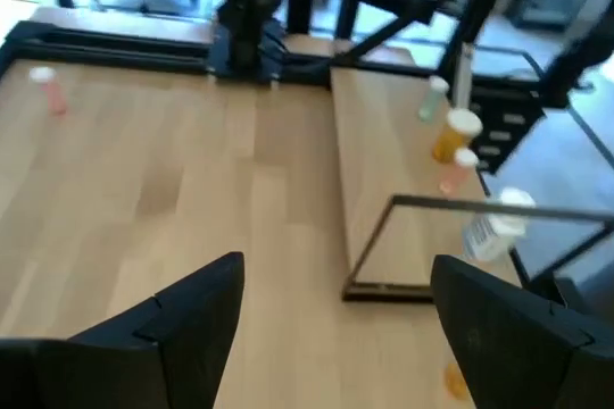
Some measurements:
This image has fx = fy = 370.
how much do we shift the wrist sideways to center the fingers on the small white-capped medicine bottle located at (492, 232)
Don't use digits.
right: one hundred eighty-five millimetres

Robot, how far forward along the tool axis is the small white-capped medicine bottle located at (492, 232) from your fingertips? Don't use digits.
two hundred fifty-six millimetres

